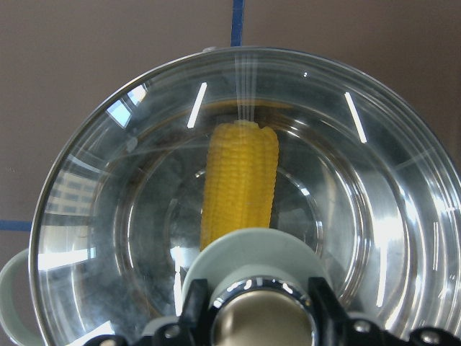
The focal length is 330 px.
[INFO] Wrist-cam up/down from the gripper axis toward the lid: up
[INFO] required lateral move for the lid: right
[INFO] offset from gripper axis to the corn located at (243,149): left: 0.005 meters / up: 0.068 meters
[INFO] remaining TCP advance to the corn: 0.068 meters
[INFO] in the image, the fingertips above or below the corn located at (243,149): below
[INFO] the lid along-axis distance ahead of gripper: 0.085 meters
